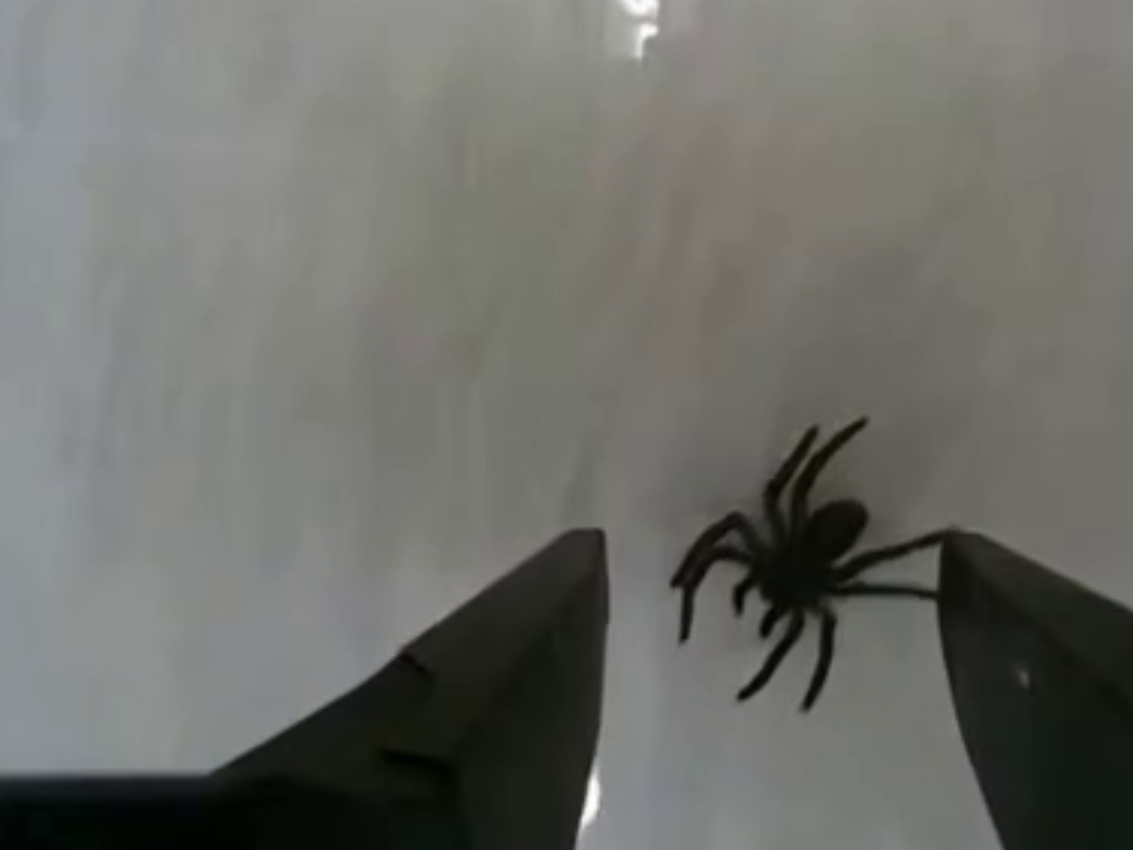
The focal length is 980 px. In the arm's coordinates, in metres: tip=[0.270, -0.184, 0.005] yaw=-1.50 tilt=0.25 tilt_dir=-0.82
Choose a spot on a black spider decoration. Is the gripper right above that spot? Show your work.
Black spider decoration: pixel (806, 562)
Spot straight below the gripper: (756, 549)
Error right in the image ~ 0.006 m
Error up in the image ~ -0.002 m
Image right, in the arm's axes = (cos(yaw), sin(yaw)) = (cos(-1.50), sin(-1.50)) = (0.071, -0.997)
Image up, in the arm's axes = (-sin(yaw), cos(yaw)) = (0.997, 0.071)
Move = error right * image right + error up * image up = 0.006 * (0.071, -0.997) + (-0.002) * (0.997, 0.071) = (-0.002, -0.006) m
New position = tip + move = (0.270, -0.184) + (-0.002, -0.006) = (0.268, -0.190) m
Length of the move = sqrt((-0.002)**2 + (-0.006)**2) = 0.006 m
Lined up (within 0.02 m)? 0.006 < 0.02, so yes
